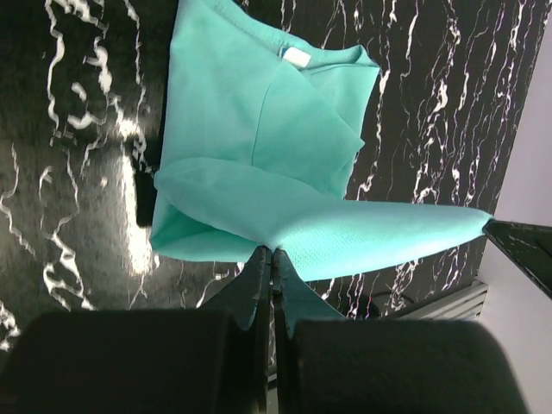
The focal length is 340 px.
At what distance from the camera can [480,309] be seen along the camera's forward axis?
2.568ft

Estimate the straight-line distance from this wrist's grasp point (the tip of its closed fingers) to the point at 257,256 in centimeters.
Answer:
2.7

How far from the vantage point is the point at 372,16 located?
0.359 meters

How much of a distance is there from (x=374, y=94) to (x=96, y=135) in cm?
30.0

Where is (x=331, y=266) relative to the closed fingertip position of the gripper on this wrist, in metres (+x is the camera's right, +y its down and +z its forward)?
(0.029, 0.008, 0.016)

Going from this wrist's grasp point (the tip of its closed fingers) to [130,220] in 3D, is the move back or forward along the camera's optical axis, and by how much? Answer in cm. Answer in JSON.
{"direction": "forward", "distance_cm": 13.6}

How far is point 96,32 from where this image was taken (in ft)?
0.764

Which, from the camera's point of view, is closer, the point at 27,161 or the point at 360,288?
the point at 27,161

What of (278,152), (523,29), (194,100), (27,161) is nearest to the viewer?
(27,161)

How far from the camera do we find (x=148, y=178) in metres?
0.283

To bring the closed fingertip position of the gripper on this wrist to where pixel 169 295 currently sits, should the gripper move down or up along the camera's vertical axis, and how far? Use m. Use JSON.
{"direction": "down", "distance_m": 0.064}

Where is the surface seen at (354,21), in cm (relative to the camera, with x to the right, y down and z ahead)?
(8.0, -19.8, 34.9)

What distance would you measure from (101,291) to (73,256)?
4.1 cm

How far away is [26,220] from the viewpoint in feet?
0.799

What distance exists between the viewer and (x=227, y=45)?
0.276 m

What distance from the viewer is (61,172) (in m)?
0.247

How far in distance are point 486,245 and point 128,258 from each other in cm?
73.8

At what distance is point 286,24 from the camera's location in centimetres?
30.9

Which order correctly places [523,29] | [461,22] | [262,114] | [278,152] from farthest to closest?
1. [523,29]
2. [461,22]
3. [278,152]
4. [262,114]

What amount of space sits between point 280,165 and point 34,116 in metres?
0.204

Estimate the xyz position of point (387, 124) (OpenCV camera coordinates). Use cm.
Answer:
(13.9, -10.8, 42.3)

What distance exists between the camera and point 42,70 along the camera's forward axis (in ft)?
0.732

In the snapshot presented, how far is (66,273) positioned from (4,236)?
51mm

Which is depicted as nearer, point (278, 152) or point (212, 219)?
point (212, 219)

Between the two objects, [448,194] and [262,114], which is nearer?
[262,114]

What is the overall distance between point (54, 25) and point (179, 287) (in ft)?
0.763

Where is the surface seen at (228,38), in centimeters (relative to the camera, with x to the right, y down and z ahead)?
(-4.1, -14.1, 27.5)
